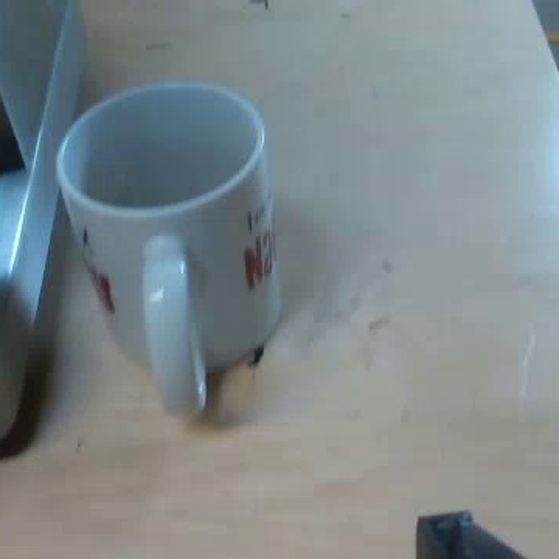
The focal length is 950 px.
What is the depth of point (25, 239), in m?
0.414
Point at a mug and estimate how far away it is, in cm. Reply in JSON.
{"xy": [173, 233], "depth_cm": 34.5}
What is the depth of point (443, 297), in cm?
41.9
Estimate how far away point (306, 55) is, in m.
0.551
